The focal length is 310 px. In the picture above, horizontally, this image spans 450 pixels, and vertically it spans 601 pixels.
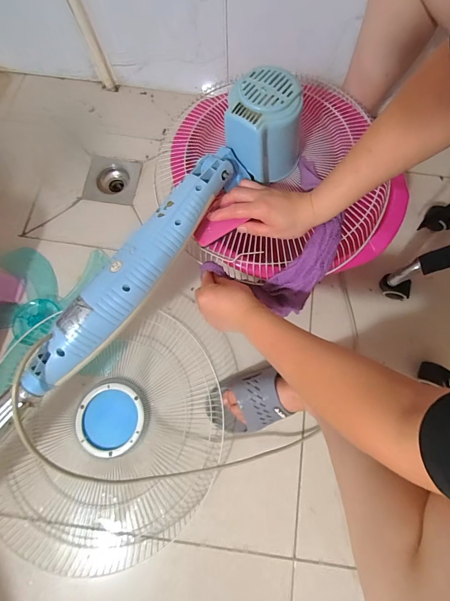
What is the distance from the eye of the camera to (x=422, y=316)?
64.4cm

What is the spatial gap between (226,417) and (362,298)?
371 mm

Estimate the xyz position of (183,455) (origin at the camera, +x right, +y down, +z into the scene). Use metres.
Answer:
(-0.073, 0.274, 0.608)

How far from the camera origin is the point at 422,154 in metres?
0.31

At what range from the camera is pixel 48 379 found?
412 millimetres

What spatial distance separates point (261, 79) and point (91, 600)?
2.862 feet

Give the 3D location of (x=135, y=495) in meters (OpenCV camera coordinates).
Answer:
(-0.155, 0.338, 0.608)

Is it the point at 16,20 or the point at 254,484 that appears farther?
the point at 16,20

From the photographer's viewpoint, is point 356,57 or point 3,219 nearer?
point 356,57

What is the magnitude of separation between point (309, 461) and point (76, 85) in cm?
108.8

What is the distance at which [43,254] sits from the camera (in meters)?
0.71

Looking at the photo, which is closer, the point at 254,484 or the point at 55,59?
the point at 254,484

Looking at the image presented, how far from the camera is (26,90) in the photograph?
82.4cm

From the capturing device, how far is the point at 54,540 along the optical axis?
592 millimetres

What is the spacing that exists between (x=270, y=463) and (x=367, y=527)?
1.101ft

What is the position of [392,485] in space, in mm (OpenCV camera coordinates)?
(149, 160, 285)

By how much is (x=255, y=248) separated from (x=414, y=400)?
0.956ft

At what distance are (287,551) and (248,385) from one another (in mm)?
285

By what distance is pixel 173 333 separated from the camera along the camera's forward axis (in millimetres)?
644

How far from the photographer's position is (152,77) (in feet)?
2.50

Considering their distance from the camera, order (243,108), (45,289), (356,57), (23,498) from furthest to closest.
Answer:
1. (45,289)
2. (23,498)
3. (356,57)
4. (243,108)

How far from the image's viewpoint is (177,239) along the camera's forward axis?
1.345 ft

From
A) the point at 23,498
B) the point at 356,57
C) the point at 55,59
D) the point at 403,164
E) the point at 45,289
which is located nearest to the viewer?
the point at 403,164
